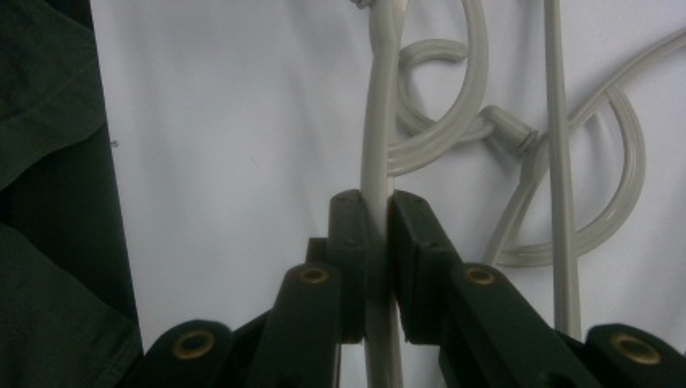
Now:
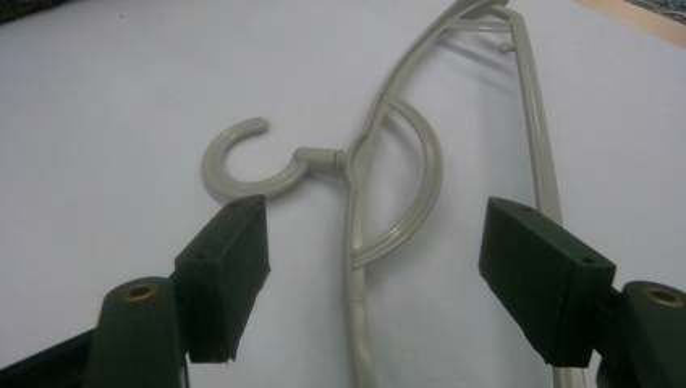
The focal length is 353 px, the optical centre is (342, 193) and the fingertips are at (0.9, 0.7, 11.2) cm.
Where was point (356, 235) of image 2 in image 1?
[511, 235]
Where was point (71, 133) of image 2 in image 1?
out of view
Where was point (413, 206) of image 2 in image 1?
[575, 235]
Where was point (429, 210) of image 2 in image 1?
[595, 246]
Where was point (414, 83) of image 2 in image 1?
[653, 75]
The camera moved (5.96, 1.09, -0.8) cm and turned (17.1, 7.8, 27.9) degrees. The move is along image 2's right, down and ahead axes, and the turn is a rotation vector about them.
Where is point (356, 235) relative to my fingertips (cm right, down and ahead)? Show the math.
In image 1: (511, 235)
Lens distortion: small
Without the rotation = (511, 235) rotated by (-17.1, -7.8, -27.9) degrees = (488, 264)
Parallax in x = 488 - 356 = 132 px
Pixels from centre = 488 - 342 = 146 px
Depth = (focal length * move right - pixels from centre * move ahead) / parallax = (353 * 5.96 - 146 * (-0.8)) / 132 = (2103.88 - (-116.8)) / 132 = 2220.68 / 132 = 16.8 cm
Right of the camera = (x - centre x) * depth / focal length = (356 - 342) * 16.8 / 353 = 0.7 cm
Down from the camera = (y - centre y) * depth / focal length = (235 - 193) * 16.8 / 353 = 2.0 cm
Offset = (right, down, depth) - fingertips = (0.7, 2.0, 16.8) - (0.9, 0.7, 11.2) = (-0.2, 1.3, 5.6) cm
If I closed now, would that point be between the fingertips? no
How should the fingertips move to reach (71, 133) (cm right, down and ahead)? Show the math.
In image 1: out of view, so can't triangulate
Depth ≈ 21.7 cm
Right of the camera ≈ -16.8 cm
Down from the camera ≈ -3.8 cm
Offset = (right, down, depth) - fingertips = (-16.8, -3.8, 21.7) - (0.9, 0.7, 11.2) = (-17.7, -4.5, 10.5) cm
If I closed now, would that point be between the fingertips? no
